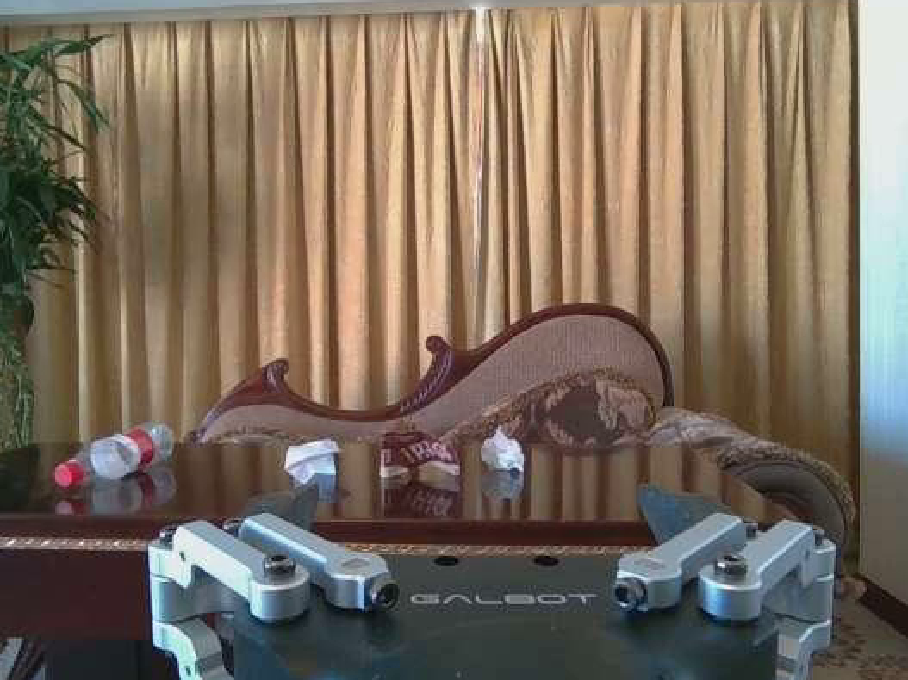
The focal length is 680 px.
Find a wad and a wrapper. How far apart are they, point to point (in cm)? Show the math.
Wad: pixel (312, 460), depth ≈ 93.6 cm
Wrapper: pixel (416, 453), depth ≈ 95.3 cm
Offset across the image ≈ 14.3 cm
Depth offset = 95.3 - 93.6 = 1.7 cm
Distance = √(offset across the image² + depth offset²) = √(14.3² + 1.7²) = 14.4 cm
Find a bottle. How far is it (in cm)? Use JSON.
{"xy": [112, 457], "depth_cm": 93.7}
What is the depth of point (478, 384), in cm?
233.5
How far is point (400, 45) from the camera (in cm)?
288.9
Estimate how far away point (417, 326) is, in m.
2.927
